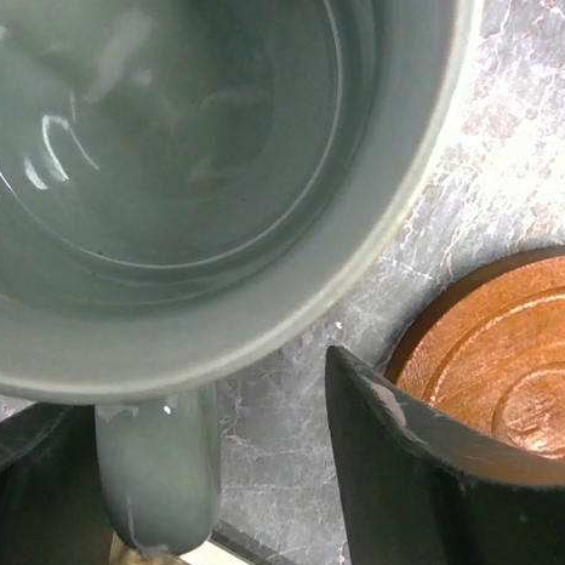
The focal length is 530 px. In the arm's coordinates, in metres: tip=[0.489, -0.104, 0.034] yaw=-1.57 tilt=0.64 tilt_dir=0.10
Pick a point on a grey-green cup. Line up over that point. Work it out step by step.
Grey-green cup: at (103, 255)
Where the gripper would land: (228, 358)
Error right in the image ≈ -0.035 m
Error up in the image ≈ 0.029 m
Image right, in the arm's axes = (cos(yaw), sin(yaw)) = (cos(-1.57), sin(-1.57)) = (0.001, -1.000)
Image up, in the arm's axes = (-sin(yaw), cos(yaw)) = (1.000, 0.001)
Move = error right × image right + error up × image up = -0.035 × (0.001, -1.000) + 0.029 × (1.000, 0.001) = (0.029, 0.035) m
New position = tip + move = (0.489, -0.104) + (0.029, 0.035) = (0.518, -0.069) m
Distance to move = √(0.029² + 0.035²) = 0.045 m
Lined up already (within 0.02 m)? 0.045 ≥ 0.02, so no
